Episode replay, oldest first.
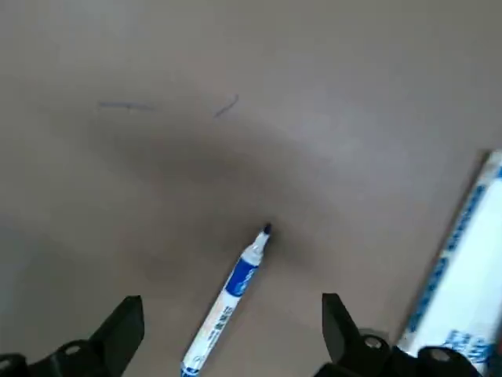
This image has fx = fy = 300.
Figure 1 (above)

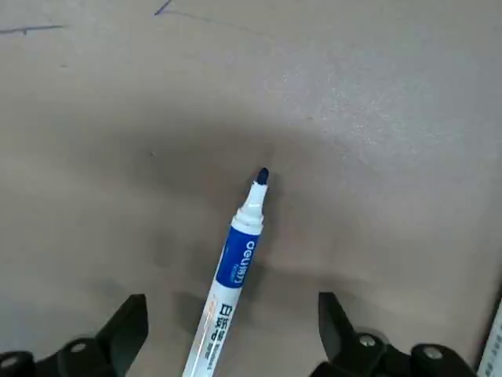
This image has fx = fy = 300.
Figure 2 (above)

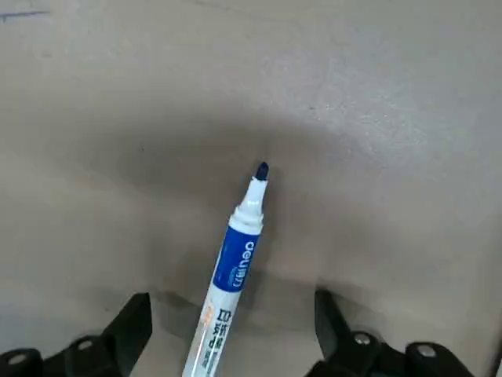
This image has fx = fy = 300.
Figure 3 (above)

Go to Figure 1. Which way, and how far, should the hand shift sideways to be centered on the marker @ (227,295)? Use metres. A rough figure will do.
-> Left: 0.01 metres
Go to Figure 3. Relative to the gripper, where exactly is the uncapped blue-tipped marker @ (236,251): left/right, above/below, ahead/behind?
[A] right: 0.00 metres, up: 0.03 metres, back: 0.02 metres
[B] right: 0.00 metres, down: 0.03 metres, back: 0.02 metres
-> A
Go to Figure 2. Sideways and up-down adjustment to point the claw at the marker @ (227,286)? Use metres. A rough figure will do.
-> Left: 0.00 metres, up: 0.01 metres
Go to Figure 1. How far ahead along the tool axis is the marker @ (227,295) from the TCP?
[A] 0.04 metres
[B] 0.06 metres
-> B
